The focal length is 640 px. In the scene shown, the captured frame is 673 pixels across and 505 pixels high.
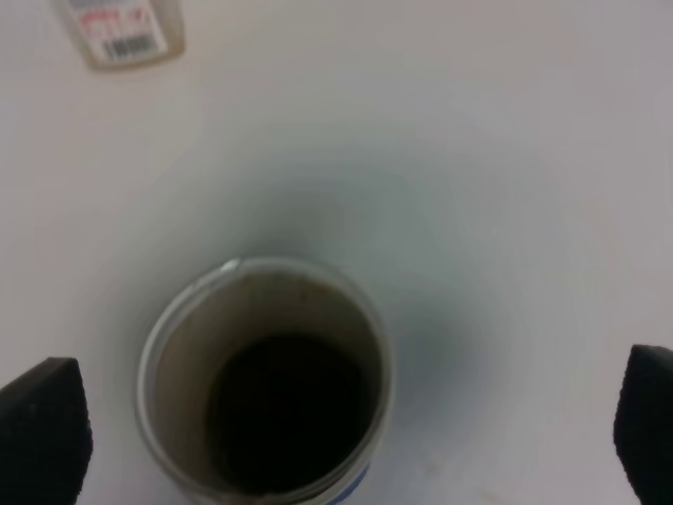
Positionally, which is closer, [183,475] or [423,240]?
[183,475]

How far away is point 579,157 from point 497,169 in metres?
0.04

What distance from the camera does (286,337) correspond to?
27.1cm

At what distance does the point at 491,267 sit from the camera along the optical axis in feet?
1.03

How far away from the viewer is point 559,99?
36.6cm

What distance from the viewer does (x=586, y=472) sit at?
0.870ft

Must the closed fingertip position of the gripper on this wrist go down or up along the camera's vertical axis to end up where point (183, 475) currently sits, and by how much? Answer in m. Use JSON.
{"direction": "down", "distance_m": 0.039}

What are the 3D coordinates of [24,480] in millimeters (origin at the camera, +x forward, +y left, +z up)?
(96, 46, -34)

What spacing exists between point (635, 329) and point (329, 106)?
0.20 meters

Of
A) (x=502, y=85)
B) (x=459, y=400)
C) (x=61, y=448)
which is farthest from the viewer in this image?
(x=502, y=85)

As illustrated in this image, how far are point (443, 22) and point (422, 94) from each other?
0.06 meters

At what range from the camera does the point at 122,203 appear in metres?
0.34

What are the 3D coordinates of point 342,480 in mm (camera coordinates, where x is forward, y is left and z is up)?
(177, -1, -62)

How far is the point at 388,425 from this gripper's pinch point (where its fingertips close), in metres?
0.17

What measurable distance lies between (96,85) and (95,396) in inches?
7.65

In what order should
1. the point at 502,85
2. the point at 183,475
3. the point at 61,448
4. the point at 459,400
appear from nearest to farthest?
the point at 61,448 < the point at 183,475 < the point at 459,400 < the point at 502,85

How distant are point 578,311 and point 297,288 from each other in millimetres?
147

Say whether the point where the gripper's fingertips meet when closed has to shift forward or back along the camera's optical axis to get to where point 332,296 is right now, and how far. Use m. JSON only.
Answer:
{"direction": "forward", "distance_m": 0.103}

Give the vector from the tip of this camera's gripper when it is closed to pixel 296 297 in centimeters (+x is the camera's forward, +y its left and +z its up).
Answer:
(11.3, 1.8, 1.4)

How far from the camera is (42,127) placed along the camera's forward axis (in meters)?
0.37

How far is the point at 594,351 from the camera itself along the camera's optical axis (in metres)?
0.29

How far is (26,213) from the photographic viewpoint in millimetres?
344

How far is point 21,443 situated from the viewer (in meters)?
0.10

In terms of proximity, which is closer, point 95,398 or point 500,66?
point 95,398

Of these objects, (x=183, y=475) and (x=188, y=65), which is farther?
(x=188, y=65)

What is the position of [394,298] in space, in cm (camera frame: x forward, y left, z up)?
(30.9, -2.7, -2.2)

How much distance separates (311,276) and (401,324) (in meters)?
0.10
